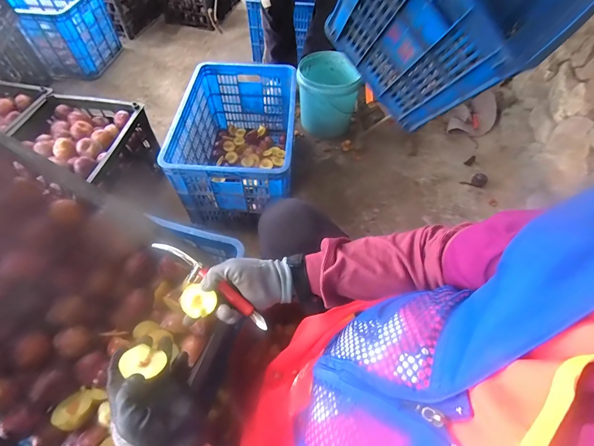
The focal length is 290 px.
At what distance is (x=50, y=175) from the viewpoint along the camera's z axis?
45.9 centimetres

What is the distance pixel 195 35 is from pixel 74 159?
4.845ft

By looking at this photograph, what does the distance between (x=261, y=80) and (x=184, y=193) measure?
0.564m

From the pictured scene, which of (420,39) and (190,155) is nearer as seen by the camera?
(420,39)

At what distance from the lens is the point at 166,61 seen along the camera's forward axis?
1744 mm

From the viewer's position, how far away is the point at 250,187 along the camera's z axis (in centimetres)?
88.7

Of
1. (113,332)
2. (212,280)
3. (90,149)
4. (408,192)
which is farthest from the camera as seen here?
(408,192)

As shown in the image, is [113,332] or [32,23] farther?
[32,23]

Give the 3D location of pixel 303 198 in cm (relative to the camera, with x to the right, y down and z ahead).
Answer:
(2.6, -10.2, 120.7)

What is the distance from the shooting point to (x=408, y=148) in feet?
4.149

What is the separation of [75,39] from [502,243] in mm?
2091

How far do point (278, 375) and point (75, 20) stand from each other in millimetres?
1973

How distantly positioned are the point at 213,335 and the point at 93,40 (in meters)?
1.891

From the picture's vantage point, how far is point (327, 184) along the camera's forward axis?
47.77 inches

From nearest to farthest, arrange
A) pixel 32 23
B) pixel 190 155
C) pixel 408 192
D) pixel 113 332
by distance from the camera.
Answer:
pixel 113 332 < pixel 190 155 < pixel 408 192 < pixel 32 23

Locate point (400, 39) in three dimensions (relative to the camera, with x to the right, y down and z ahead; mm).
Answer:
(219, -389, 625)

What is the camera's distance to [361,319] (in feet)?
1.085

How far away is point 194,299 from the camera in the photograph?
40.1cm

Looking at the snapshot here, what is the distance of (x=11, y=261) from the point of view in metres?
0.438

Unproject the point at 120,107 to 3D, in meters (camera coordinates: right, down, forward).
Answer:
(-0.608, -0.396, 1.016)

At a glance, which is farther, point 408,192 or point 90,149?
point 408,192

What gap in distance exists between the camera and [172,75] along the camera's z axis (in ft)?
5.559

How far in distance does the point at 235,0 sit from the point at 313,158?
1557 mm
